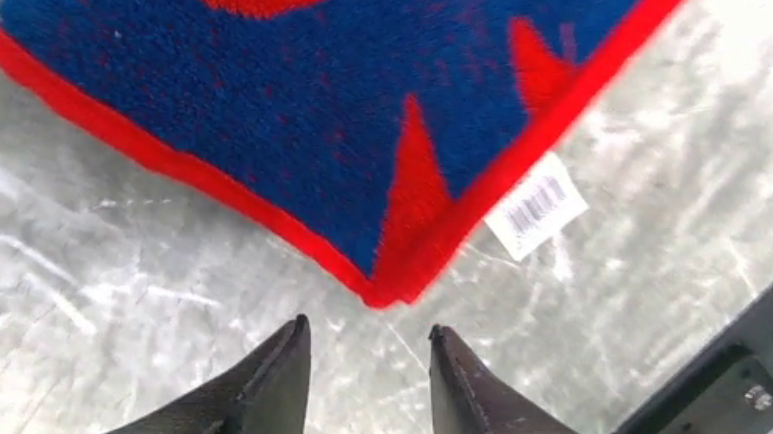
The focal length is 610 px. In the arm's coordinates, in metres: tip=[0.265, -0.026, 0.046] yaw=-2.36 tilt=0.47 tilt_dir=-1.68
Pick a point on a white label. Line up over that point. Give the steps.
White label: at (534, 206)
Going straight down, the gripper lands at: (332, 267)
Offset right in the picture: about 0.073 m
Offset up in the picture: about 0.001 m
Picture right, in the arm's axes = (cos(yaw), sin(yaw)) = (cos(-2.36), sin(-2.36)) = (-0.710, -0.704)
Picture up, in the arm's axes = (-sin(yaw), cos(yaw)) = (0.704, -0.710)
Move = offset right * picture right + offset up * picture up = 0.073 * (-0.710, -0.704) + 0.001 * (0.704, -0.710) = (-0.051, -0.052) m
Target = tip + move = (0.265, -0.026) + (-0.051, -0.052) = (0.214, -0.078) m
Length of the move = sqrt((-0.051)^2 + (-0.052)^2) = 0.073 m
Lined up already (within 0.02 m)? 0.073 >= 0.02, so no
